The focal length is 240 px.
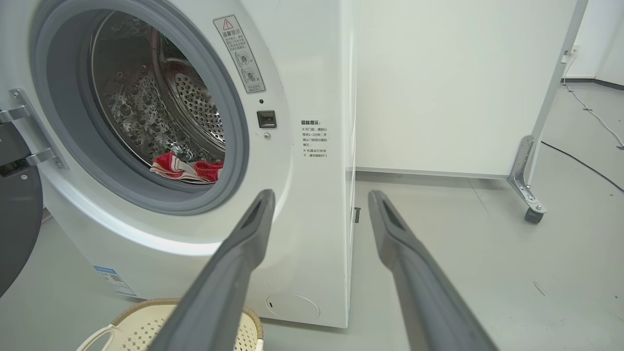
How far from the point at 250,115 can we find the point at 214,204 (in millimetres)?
161

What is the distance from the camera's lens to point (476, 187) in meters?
0.897

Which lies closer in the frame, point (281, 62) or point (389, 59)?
point (281, 62)

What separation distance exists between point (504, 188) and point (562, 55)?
465 mm

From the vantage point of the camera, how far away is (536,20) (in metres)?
0.577

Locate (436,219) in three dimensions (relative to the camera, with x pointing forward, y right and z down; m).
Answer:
(0.774, 0.412, 0.145)

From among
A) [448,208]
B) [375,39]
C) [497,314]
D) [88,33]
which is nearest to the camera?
[88,33]

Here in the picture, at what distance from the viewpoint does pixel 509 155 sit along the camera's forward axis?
0.788m

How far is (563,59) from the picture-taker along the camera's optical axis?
60.4cm

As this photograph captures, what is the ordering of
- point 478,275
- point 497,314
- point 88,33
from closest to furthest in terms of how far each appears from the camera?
1. point 88,33
2. point 497,314
3. point 478,275

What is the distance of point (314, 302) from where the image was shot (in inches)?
17.15

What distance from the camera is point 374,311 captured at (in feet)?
1.729

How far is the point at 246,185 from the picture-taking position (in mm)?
338

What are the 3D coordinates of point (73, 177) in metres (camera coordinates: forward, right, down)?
(0.391, -0.402, 0.005)

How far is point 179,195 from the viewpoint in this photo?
0.410 m

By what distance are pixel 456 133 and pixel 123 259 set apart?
964 millimetres

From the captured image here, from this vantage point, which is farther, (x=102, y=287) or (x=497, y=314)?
(x=102, y=287)

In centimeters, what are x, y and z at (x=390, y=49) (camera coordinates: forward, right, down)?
(68.9, 23.3, -36.5)

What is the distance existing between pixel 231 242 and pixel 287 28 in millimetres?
204

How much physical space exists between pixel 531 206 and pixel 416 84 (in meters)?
0.516

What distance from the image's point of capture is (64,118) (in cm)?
33.7

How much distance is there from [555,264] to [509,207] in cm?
23.5

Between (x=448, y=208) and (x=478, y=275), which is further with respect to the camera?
(x=448, y=208)
